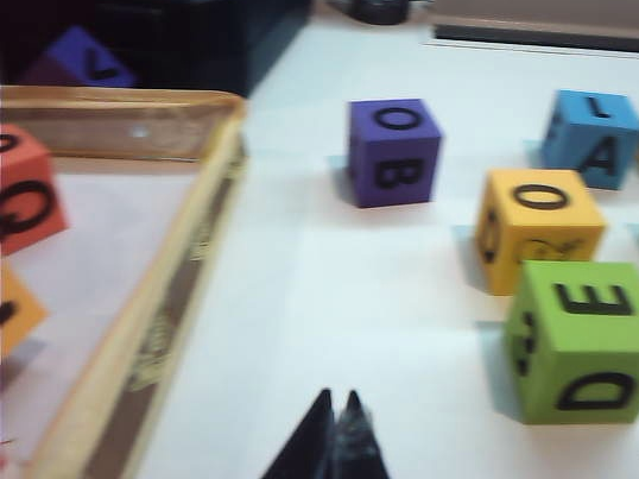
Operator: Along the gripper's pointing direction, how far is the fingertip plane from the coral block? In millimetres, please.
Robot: 182 millimetres
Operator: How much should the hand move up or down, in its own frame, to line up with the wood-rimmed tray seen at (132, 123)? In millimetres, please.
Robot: Down by 50 millimetres
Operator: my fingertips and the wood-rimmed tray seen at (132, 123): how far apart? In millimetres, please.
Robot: 314 millimetres
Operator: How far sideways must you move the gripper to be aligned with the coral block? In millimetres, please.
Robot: Left by 184 millimetres
